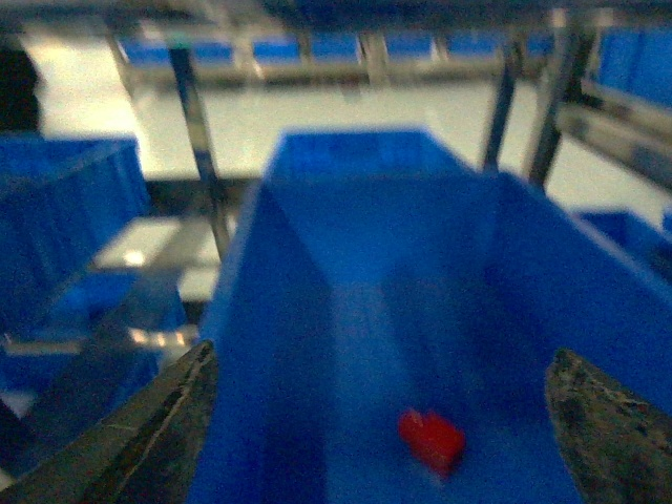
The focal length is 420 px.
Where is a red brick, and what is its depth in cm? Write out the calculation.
Pixel: (431, 437)
Edges: (416, 457), (446, 419)
Size in the image = sqrt((446 - 416)**2 + (457 - 419)**2) = 48 px
Physical size ~ 4.4 cm
Depth = focal length * physical size / size in the image = 420 * 4.4 / 48 = 38.5 cm
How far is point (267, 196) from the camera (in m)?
0.544
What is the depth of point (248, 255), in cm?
40.3
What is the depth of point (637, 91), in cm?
82.4
